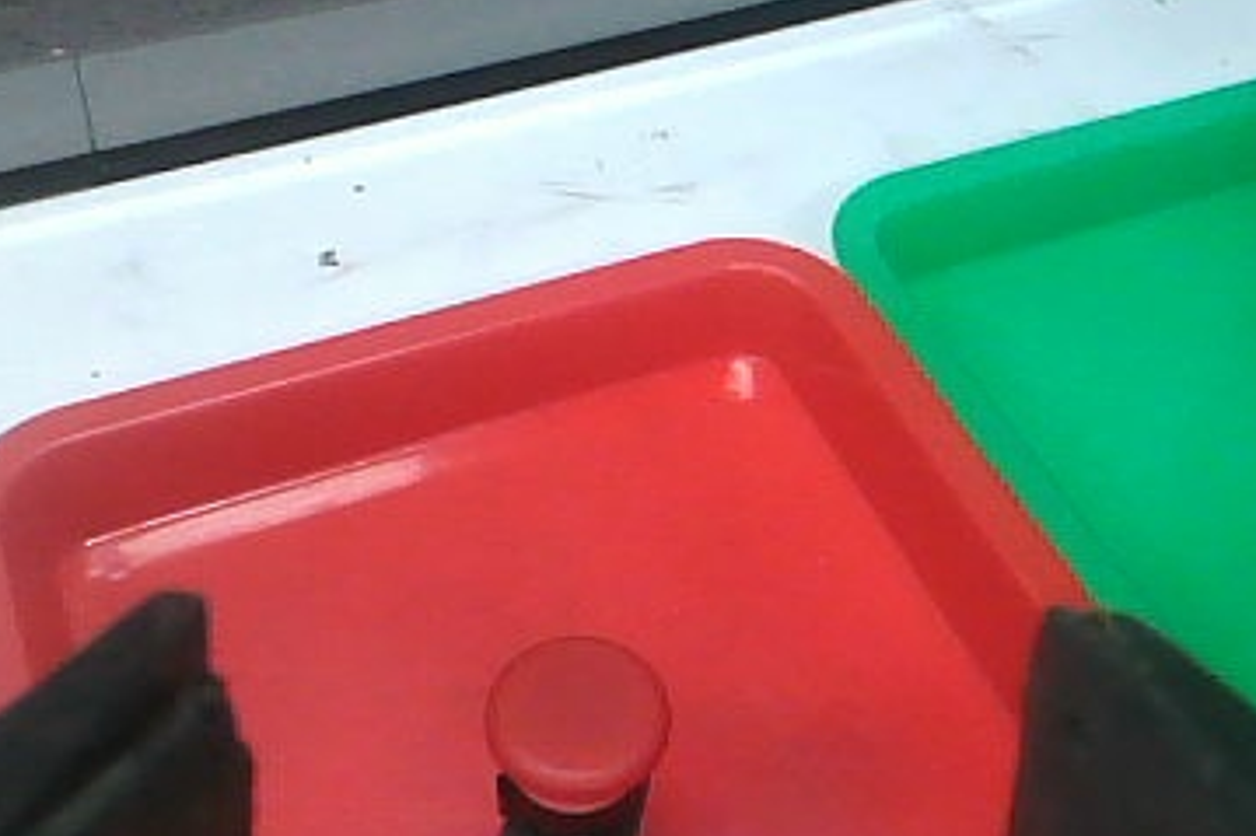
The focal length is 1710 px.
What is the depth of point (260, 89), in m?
0.58
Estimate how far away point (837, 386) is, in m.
0.50
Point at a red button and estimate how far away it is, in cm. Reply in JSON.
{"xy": [575, 704], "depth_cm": 34.9}
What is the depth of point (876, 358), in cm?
49.3
